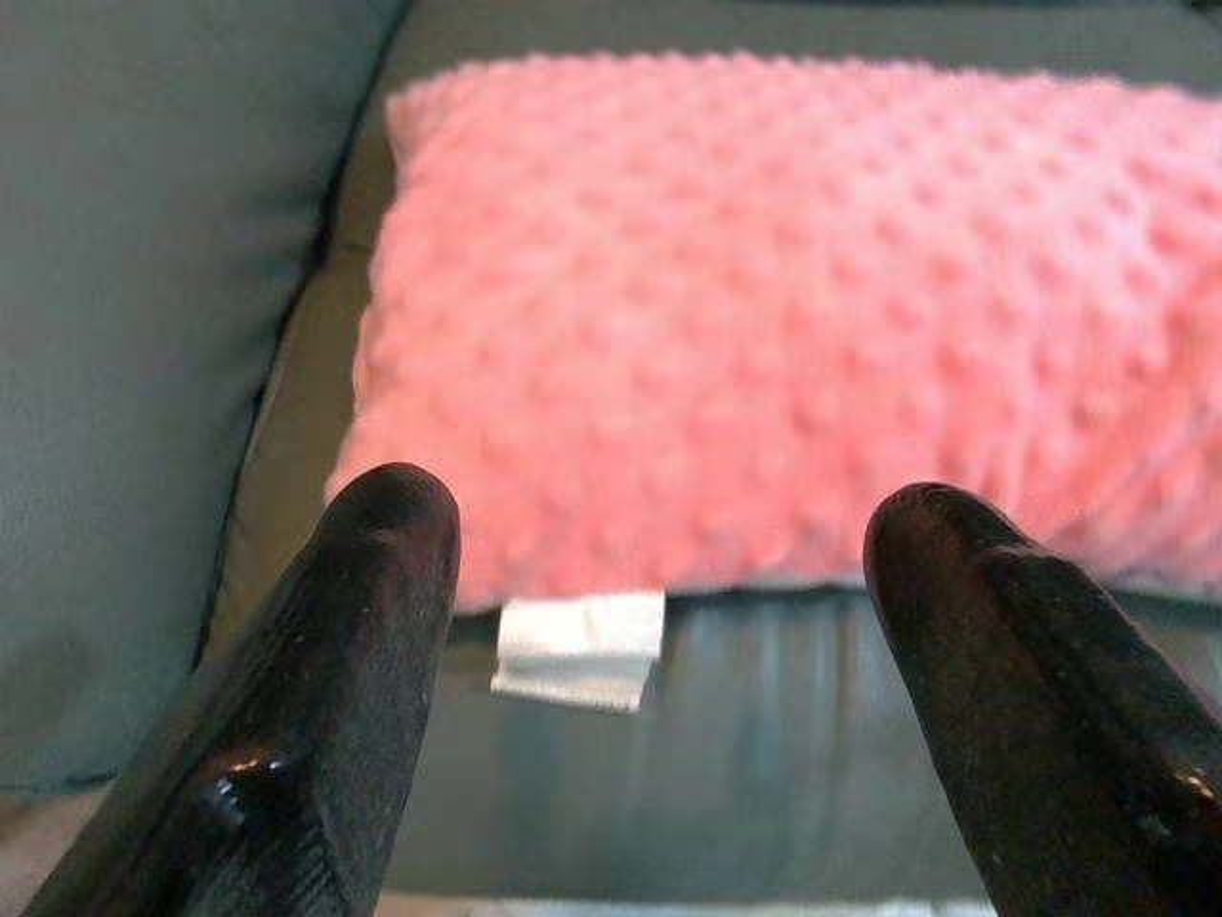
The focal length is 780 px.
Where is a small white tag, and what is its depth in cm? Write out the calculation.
Pixel: (579, 648)
Edge pixels: (497, 638), (658, 654)
Span in the image = sqrt((658 - 497)^2 + (654 - 638)^2) = 162 px
Actual span: about 4.5 cm
Depth = focal length * actual span / span in the image = 780 * 4.5 / 162 = 21.7 cm
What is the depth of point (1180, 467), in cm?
21.2
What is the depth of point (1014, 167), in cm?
23.6
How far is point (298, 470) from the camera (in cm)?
28.3
